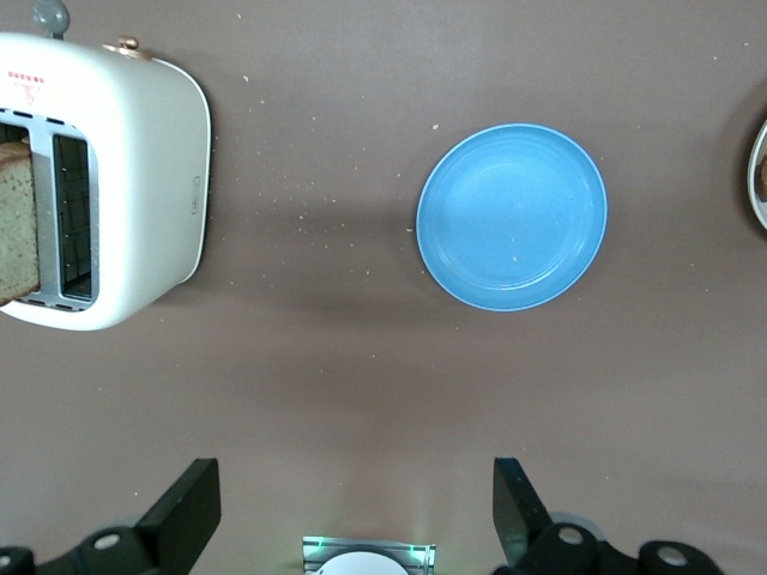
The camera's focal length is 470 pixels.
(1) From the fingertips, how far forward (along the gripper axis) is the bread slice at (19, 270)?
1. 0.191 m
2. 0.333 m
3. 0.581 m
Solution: 1
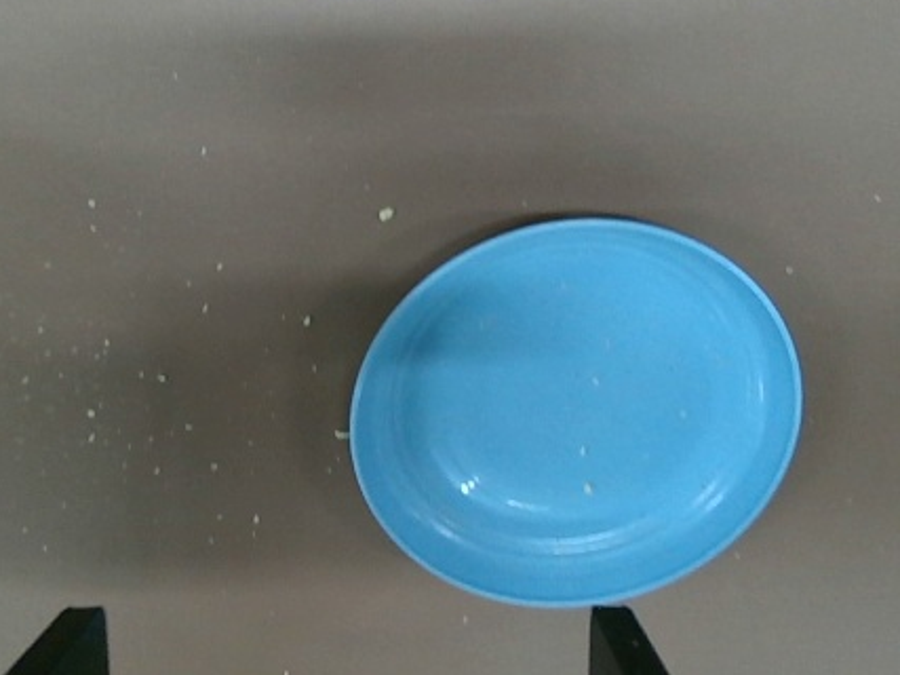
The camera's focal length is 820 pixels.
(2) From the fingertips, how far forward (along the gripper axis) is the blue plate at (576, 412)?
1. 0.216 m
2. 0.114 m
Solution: 1
